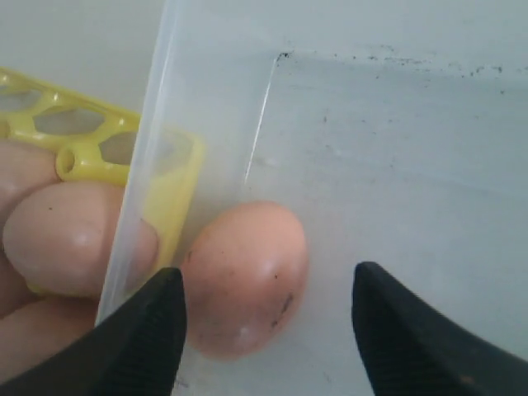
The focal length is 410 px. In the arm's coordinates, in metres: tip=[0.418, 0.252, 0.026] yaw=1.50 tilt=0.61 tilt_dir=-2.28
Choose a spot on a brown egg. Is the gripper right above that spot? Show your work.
Brown egg: at (244, 267)
Where the gripper would land: (275, 292)
Offset right in the image ≈ -0.008 m
Offset up in the image ≈ 0.007 m
Image right, in the arm's axes = (cos(yaw), sin(yaw)) = (cos(1.50), sin(1.50)) = (0.071, 0.997)
Image up, in the arm's axes = (-sin(yaw), cos(yaw)) = (-0.997, 0.071)
Move = offset right · image right + offset up · image up = -0.008 · (0.071, 0.997) + 0.007 · (-0.997, 0.071) = (-0.008, -0.007) m
New position = tip + move = (0.418, 0.252) + (-0.008, -0.007) = (0.410, 0.245) m
Length of the move = √((-0.008)² + (-0.007)²) = 0.011 m
Lined up (within 0.02 m)? 0.011 < 0.02, so yes
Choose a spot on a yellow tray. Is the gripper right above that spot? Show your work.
Yellow tray: at (96, 153)
Where the gripper would land: (275, 292)
Offset right in the image ≈ -0.085 m
Offset up in the image ≈ 0.043 m
Image right, in the arm's axes = (cos(yaw), sin(yaw)) = (cos(1.50), sin(1.50)) = (0.071, 0.997)
Image up, in the arm's axes = (-sin(yaw), cos(yaw)) = (-0.997, 0.071)
Move = offset right · image right + offset up · image up = -0.085 · (0.071, 0.997) + 0.043 · (-0.997, 0.071) = (-0.049, -0.082) m
New position = tip + move = (0.418, 0.252) + (-0.049, -0.082) = (0.369, 0.170) m
Length of the move = √((-0.049)² + (-0.082)²) = 0.096 m
Lined up (within 0.02 m)? 0.096 ≥ 0.02, so no
